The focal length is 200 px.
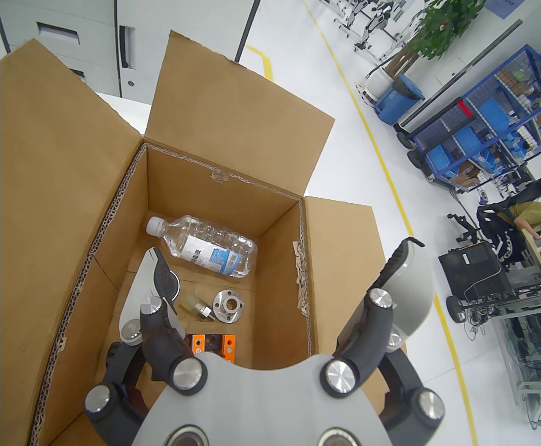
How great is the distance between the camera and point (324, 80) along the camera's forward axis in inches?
101.68

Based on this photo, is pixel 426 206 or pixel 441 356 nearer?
pixel 441 356

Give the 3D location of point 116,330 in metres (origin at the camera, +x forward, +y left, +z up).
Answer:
(0.284, 0.201, -0.138)

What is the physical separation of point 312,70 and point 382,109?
1.22 m

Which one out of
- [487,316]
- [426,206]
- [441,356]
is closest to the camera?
[441,356]

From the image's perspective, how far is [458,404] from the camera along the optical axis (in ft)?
4.41

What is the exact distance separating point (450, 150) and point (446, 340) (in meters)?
2.57

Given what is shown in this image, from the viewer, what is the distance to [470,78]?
226.8cm

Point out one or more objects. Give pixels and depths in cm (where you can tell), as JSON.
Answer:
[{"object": "small brass fitting", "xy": [195, 306], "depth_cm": 32.6}, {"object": "bottle", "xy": [206, 251]}, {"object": "vise", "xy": [211, 342]}]

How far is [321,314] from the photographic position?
0.24 meters

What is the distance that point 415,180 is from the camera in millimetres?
2680

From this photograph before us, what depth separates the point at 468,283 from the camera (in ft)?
6.00

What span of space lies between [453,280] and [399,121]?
2.44 m

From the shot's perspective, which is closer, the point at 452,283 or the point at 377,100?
the point at 452,283

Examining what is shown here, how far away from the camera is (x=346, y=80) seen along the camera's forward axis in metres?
2.93

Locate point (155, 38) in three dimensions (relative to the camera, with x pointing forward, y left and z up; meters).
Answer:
(0.547, 0.308, 0.556)

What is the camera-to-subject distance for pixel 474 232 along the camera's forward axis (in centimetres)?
248.7

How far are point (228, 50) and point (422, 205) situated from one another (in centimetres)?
276.0
